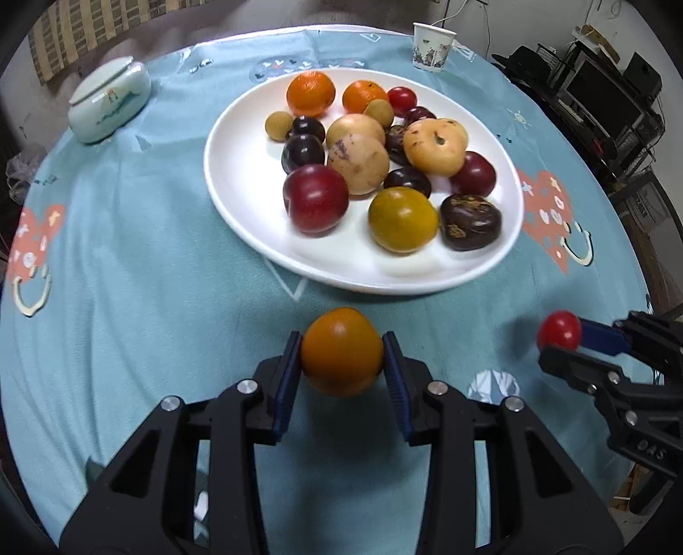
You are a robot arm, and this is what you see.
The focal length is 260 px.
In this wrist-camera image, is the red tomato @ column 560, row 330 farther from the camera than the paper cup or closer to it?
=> closer
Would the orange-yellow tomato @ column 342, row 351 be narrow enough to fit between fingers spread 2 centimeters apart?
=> no
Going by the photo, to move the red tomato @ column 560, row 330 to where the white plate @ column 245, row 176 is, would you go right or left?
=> left
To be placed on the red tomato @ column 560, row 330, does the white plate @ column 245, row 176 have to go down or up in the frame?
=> down
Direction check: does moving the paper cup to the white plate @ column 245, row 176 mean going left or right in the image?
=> left
